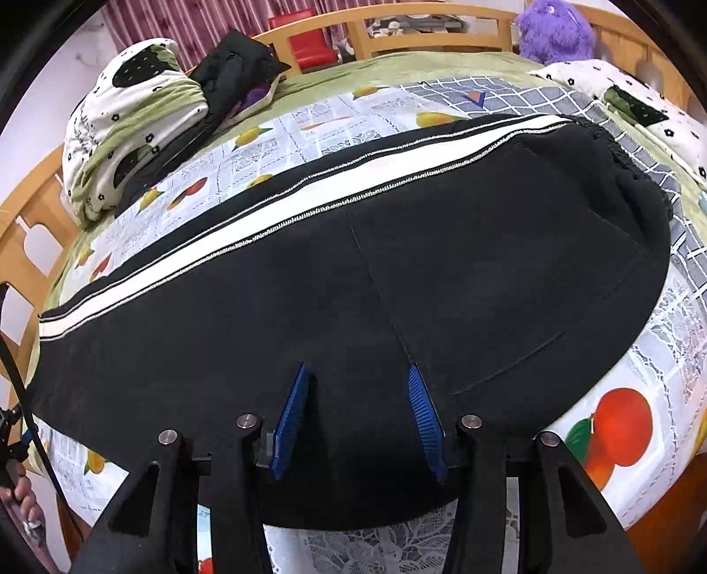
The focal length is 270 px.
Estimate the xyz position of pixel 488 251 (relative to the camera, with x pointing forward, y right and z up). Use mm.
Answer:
(149, 78, 29)

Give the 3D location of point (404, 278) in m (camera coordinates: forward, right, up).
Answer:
(0.154, 0.026, 0.013)

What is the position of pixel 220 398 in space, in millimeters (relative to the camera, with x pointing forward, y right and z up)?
(139, -81, -58)

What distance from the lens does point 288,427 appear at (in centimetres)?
8.1

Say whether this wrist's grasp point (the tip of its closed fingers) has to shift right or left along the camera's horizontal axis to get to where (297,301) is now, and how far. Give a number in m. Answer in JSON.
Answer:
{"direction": "left", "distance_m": 0.038}

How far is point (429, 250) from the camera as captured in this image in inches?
6.29

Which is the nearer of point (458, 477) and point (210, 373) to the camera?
point (458, 477)

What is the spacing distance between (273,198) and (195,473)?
221mm

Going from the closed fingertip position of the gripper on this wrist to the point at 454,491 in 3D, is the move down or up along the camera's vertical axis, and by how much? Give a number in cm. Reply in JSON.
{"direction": "down", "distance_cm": 4.7}

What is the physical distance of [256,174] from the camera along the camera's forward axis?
0.307m

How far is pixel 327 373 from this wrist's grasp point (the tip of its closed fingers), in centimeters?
1.7

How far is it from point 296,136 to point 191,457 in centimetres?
41.6

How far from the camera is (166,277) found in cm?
21.0

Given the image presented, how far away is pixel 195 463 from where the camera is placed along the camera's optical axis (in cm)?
6.1

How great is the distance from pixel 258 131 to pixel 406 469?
21.37 inches

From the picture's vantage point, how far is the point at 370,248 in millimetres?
170

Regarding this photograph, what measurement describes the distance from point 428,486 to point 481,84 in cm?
64.1

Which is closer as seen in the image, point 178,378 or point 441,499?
point 441,499

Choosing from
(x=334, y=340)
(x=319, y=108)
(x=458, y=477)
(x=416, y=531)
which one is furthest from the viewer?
(x=319, y=108)

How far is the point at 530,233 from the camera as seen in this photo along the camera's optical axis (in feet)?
0.480

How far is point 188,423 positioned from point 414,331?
14.8 centimetres

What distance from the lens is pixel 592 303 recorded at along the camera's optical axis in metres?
0.114

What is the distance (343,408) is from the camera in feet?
0.400

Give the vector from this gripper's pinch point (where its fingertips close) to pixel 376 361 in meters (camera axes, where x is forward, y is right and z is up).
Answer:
(0.002, 0.008, 0.007)

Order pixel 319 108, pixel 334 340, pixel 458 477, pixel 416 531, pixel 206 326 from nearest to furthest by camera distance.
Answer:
1. pixel 458 477
2. pixel 416 531
3. pixel 334 340
4. pixel 206 326
5. pixel 319 108

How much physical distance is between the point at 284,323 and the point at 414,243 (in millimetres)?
93

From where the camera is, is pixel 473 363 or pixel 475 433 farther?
pixel 473 363
